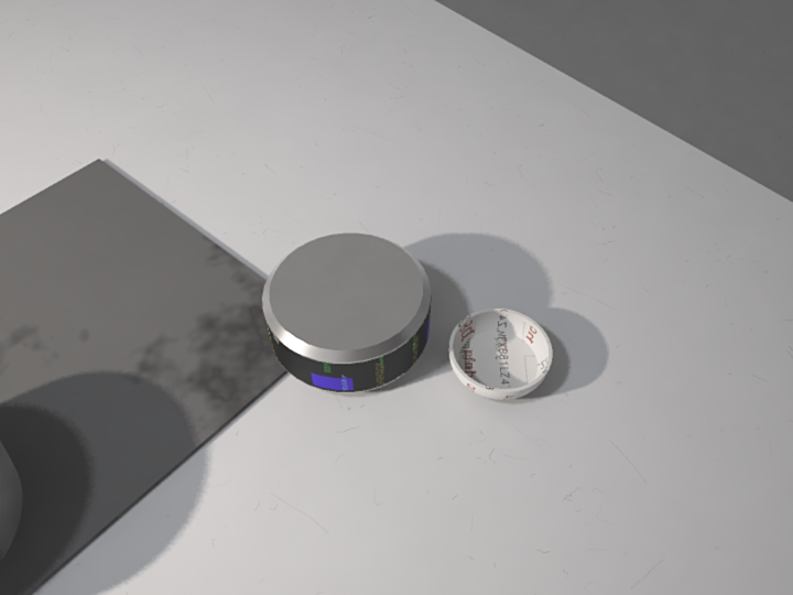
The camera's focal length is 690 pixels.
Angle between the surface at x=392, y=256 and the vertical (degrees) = 90
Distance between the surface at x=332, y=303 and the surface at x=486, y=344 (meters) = 0.086
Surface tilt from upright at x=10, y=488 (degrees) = 7
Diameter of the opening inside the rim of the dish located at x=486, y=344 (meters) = 0.048
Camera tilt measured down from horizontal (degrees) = 50
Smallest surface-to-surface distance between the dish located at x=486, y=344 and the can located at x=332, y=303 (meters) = 0.012
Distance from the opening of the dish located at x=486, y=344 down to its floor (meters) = 0.013
